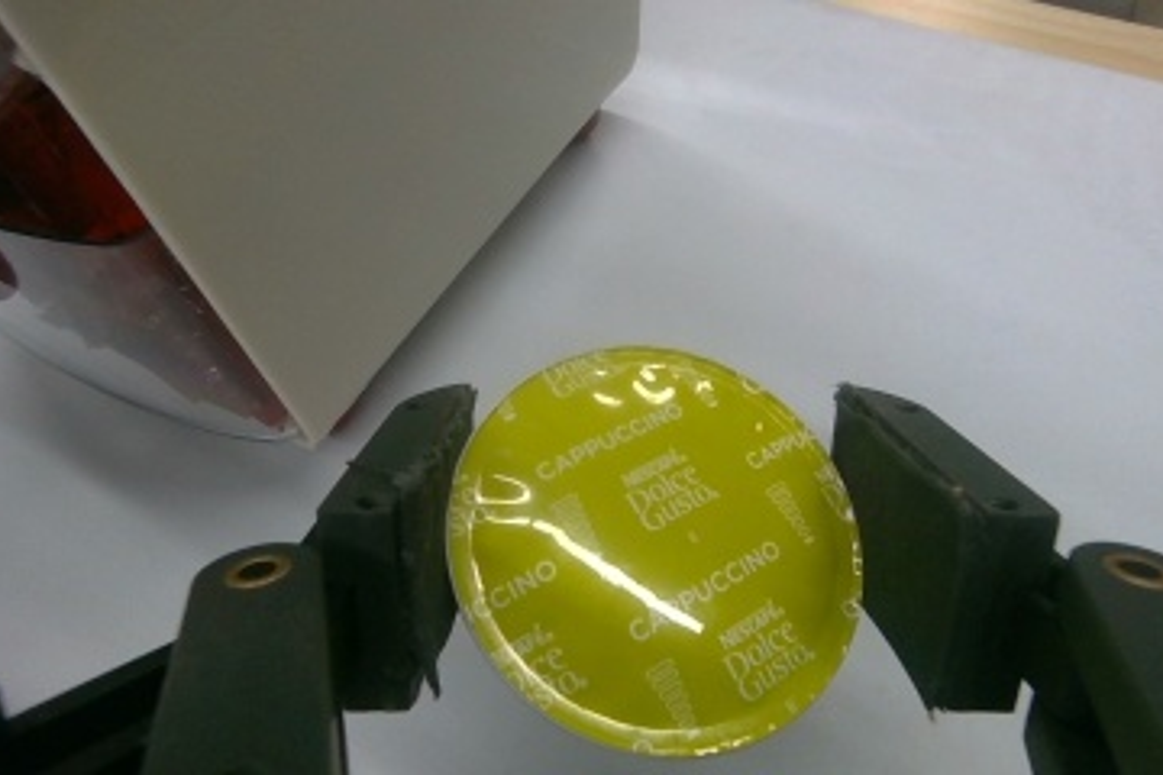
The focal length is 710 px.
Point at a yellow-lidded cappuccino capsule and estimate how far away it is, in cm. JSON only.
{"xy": [654, 560], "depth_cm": 8.2}
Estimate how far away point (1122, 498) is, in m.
0.163
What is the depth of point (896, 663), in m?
0.144
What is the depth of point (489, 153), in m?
0.169
